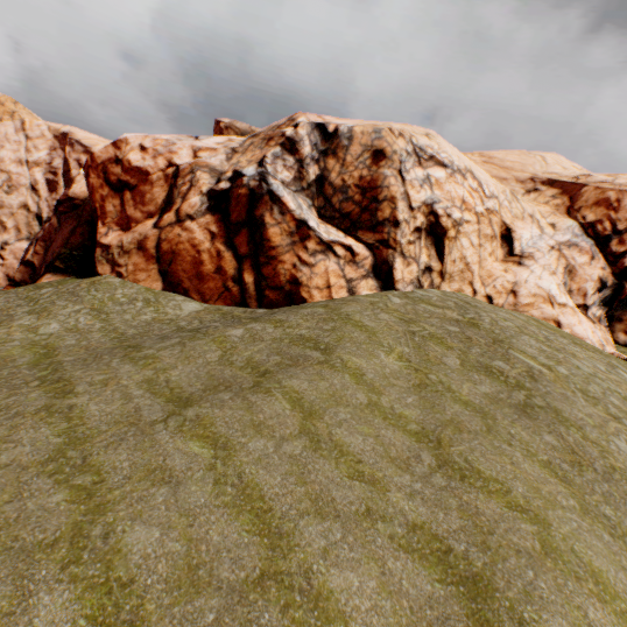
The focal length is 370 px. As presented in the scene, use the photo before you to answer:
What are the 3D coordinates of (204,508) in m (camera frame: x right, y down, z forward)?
(-2.53, 4.55, 8.46)

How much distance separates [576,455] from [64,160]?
60.8m

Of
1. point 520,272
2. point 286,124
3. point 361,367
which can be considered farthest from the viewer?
point 520,272

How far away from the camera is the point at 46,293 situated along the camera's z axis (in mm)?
25978

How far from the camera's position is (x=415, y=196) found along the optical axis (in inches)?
991

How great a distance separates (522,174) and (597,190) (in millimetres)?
8260

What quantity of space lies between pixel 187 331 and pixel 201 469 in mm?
11240

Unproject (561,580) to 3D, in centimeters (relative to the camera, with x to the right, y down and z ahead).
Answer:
(548, 593, 794)

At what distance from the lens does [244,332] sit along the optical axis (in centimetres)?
1814

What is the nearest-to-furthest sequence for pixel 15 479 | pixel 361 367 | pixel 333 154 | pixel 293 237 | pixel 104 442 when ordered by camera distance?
pixel 15 479, pixel 104 442, pixel 361 367, pixel 293 237, pixel 333 154

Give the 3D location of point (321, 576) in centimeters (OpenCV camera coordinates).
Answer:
(15, 532, 727)

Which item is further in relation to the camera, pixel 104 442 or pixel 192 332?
pixel 192 332

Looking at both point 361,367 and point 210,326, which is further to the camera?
point 210,326

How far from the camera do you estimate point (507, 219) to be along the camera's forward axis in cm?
3167

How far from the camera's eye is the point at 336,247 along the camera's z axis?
24.0m

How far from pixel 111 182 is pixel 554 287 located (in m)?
36.5

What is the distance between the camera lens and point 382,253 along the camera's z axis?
24247mm

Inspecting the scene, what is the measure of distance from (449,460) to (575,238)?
1261 inches

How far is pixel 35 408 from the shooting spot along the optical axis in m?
12.0

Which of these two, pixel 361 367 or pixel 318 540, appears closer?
pixel 318 540

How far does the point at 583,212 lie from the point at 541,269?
897 cm

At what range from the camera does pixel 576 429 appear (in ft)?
45.6

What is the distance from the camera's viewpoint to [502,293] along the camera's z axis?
29368 mm
